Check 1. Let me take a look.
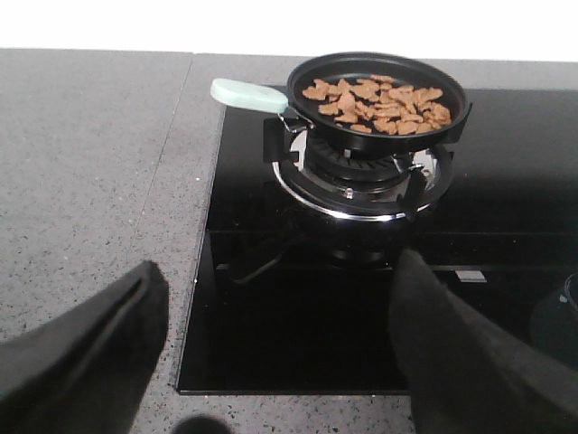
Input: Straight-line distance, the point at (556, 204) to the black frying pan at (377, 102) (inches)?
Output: 7.7 inches
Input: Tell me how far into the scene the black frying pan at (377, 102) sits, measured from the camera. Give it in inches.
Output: 16.8 inches
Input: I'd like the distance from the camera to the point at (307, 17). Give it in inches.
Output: 25.2 inches
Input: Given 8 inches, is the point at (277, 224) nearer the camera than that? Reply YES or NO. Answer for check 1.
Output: NO
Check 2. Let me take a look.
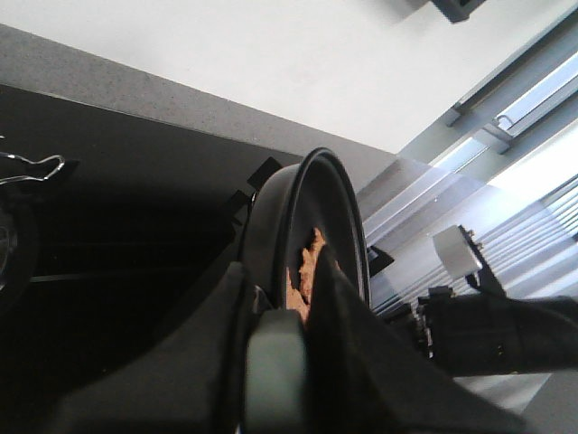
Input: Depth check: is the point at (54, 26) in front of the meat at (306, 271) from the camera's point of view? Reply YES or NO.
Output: NO
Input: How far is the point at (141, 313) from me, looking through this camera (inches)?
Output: 13.9 inches
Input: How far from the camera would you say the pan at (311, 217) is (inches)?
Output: 10.1 inches
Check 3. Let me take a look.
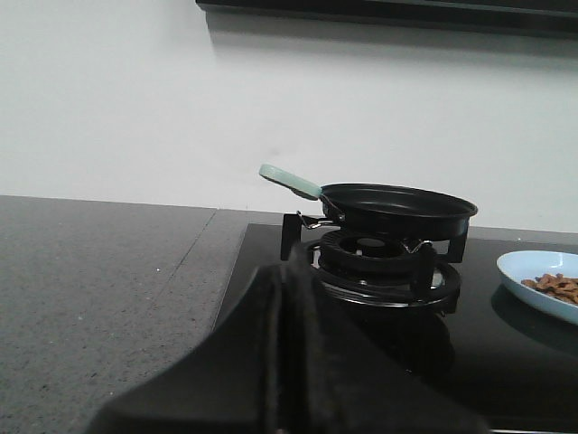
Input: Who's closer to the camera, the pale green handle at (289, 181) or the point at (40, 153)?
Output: the pale green handle at (289, 181)
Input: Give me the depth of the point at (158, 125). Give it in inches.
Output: 28.4 inches
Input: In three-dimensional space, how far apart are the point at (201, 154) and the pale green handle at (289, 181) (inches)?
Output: 14.3 inches
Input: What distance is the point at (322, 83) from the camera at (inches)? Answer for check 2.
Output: 30.4 inches
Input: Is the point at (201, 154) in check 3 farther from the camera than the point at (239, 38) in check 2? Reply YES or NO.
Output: YES
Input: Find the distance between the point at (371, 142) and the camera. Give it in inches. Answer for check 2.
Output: 40.4 inches
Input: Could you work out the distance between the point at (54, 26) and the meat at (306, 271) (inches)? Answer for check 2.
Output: 17.3 inches
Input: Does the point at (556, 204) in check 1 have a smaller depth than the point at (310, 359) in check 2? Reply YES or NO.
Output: NO
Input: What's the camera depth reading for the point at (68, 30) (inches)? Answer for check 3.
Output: 26.9 inches
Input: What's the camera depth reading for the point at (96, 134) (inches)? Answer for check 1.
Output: 19.6 inches
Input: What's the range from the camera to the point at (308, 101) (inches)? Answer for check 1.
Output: 16.9 inches
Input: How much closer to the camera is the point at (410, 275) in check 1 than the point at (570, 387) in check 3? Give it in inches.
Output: 7.7 inches
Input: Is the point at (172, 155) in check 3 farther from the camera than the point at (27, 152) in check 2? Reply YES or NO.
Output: YES
